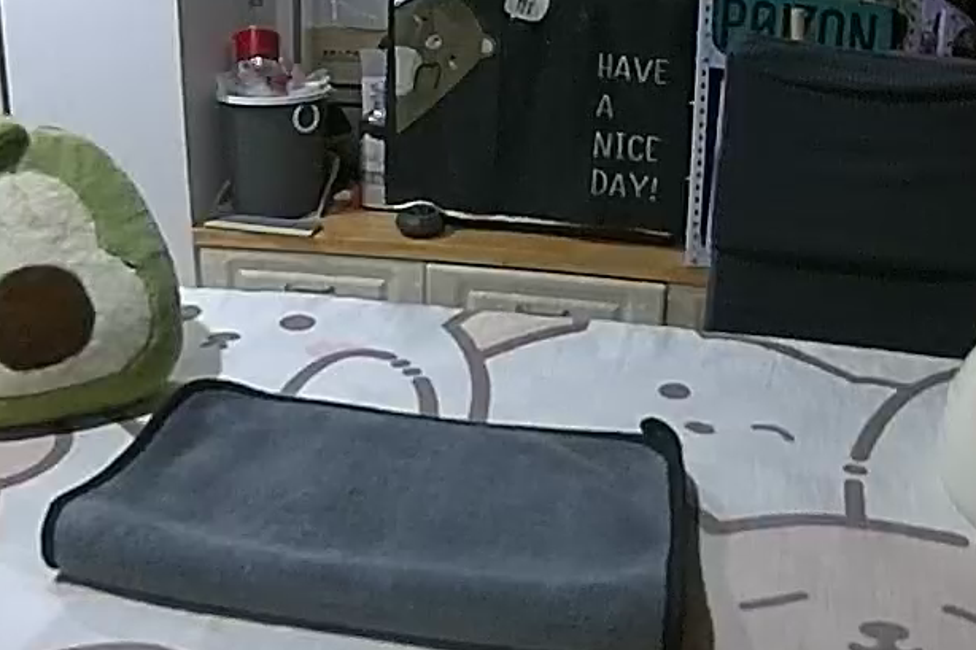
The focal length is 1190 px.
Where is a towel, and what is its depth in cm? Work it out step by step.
Location: (377, 525)
Edges: (63, 494), (698, 550)
Span in pixels = sqrt((698 - 63)^2 + (550 - 494)^2) = 637 px
Actual span: about 30.2 cm
Distance = focal length * actual span / span in pixels = 1190 * 30.2 / 637 = 56.4 cm
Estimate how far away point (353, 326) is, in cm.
79.6
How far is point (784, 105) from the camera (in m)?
1.247
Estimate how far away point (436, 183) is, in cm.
237.8
